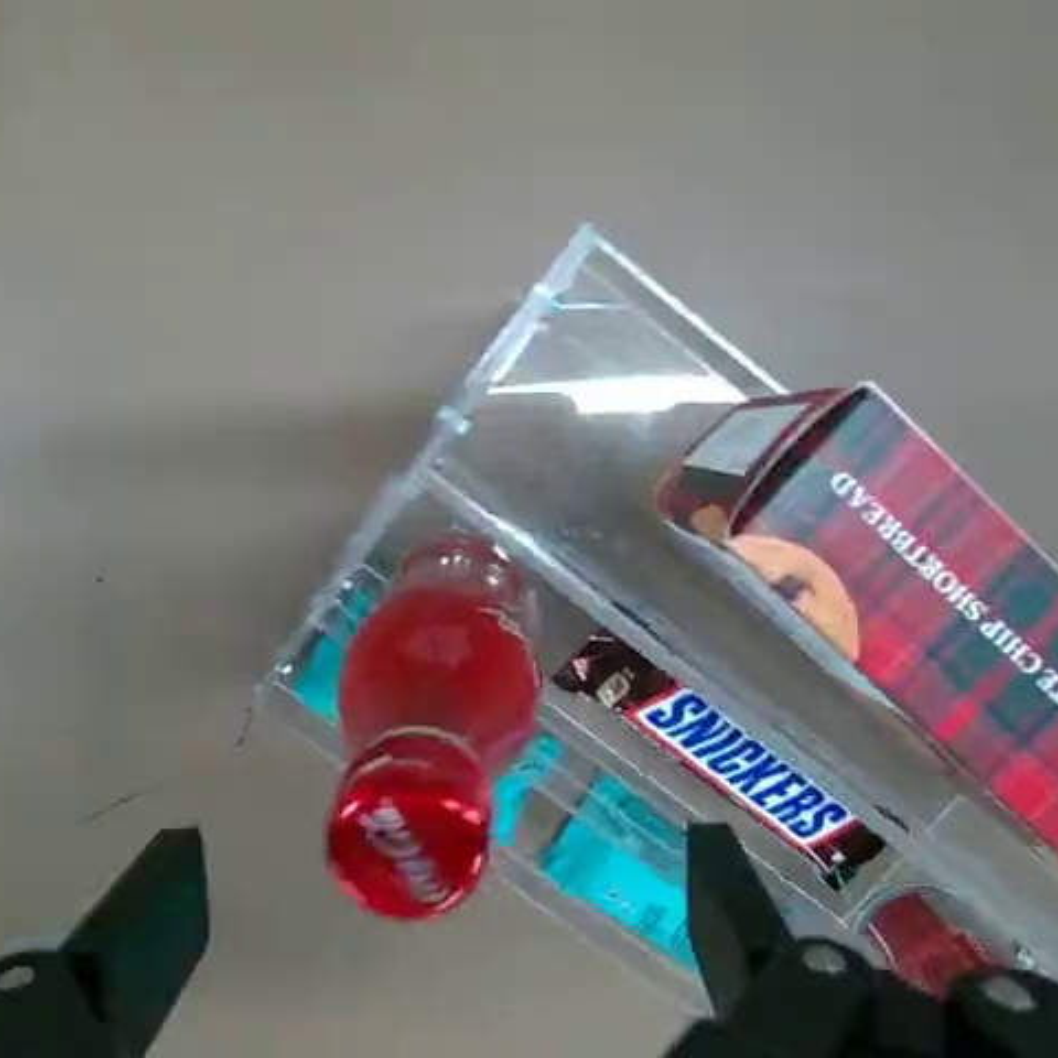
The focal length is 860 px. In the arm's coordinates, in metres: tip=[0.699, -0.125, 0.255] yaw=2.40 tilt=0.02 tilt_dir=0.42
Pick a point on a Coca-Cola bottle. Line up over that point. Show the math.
Coca-Cola bottle: pixel (426, 710)
Spot straight below the gripper: (454, 831)
Error right in the image ≈ -0.008 m
Error up in the image ≈ 0.013 m
Image right, in the arm's axes = (cos(yaw), sin(yaw)) = (cos(2.40), sin(2.40)) = (-0.737, 0.675)
Image up, in the arm's axes = (-sin(yaw), cos(yaw)) = (-0.675, -0.737)
Move = error right × image right + error up × image up = -0.008 × (-0.737, 0.675) + 0.013 × (-0.675, -0.737) = (-0.003, -0.015) m
Goal = tip + move = (0.699, -0.125) + (-0.003, -0.015) = (0.696, -0.140) m
Distance to move = √((-0.003)² + (-0.015)²) = 0.015 m
Lined up before the move (within 0.02 m)? 0.015 < 0.02, so yes
